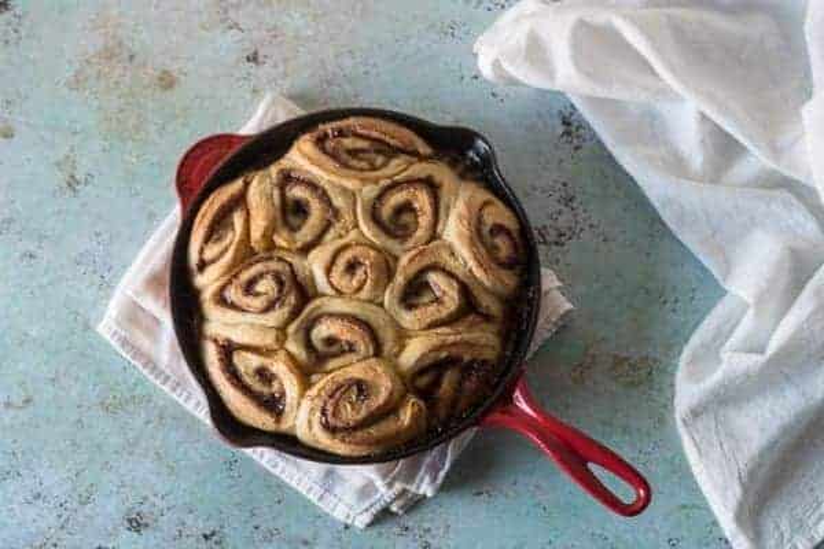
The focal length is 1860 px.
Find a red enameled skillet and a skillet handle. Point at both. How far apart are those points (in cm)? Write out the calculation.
Red enameled skillet: pixel (512, 380), depth ≈ 132.4 cm
Skillet handle: pixel (570, 450), depth ≈ 132.1 cm
Gap in the image plane ≈ 6.4 cm
Depth gap = 132.4 - 132.1 = 0.3 cm
Straight-line distance = √(gap in the image plane² + depth gap²) = √(6.4² + 0.3²) = 6.4 cm
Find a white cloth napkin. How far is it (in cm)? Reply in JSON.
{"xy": [172, 375], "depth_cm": 141.2}
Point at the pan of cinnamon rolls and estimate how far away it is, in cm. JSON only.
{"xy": [356, 286], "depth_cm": 129.8}
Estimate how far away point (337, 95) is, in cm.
147.9
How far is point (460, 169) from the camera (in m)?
1.368
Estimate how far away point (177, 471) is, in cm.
142.3
